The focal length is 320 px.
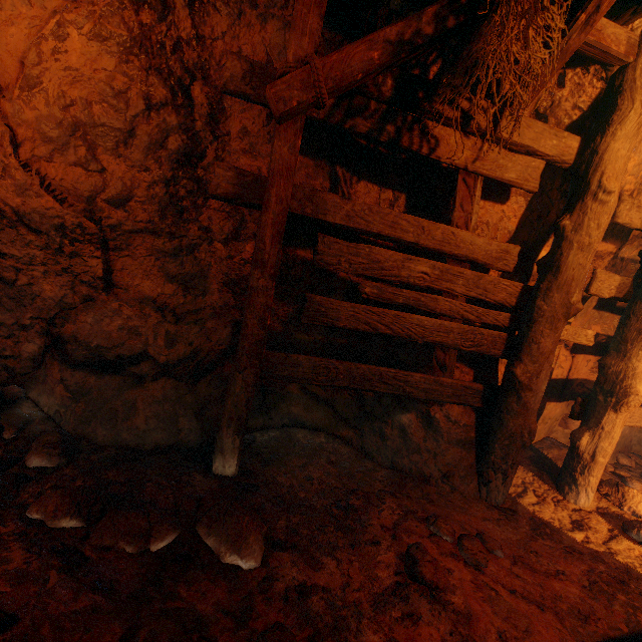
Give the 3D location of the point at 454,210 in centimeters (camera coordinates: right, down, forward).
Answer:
(116, -96, 279)

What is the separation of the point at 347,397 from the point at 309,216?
198 cm

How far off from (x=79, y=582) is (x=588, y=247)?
13.3ft

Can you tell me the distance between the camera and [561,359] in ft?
13.2

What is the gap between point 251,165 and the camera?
270 cm

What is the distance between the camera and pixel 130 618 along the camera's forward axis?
1508mm

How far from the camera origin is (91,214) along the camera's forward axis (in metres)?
2.52

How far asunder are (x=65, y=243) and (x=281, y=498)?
2.68m

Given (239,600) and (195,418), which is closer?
(239,600)

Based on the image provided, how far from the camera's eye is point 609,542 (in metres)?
2.97

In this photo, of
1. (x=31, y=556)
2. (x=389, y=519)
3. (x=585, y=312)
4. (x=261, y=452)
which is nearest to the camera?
(x=31, y=556)

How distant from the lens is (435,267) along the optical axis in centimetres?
279

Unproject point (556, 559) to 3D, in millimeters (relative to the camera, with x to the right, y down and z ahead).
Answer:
(1912, 1937, 2609)

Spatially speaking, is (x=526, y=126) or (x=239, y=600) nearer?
(x=239, y=600)

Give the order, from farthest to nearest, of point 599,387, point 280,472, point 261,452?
point 599,387 > point 261,452 > point 280,472

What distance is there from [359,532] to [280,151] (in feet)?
9.02

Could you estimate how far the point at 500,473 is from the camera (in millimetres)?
3096

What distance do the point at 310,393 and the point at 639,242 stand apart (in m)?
4.03

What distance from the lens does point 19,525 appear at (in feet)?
5.91

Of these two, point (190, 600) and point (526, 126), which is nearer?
point (190, 600)

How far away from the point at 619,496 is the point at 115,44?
6169 millimetres

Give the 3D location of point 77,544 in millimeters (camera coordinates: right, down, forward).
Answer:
(-1337, 1226, 1764)

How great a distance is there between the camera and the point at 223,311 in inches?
117
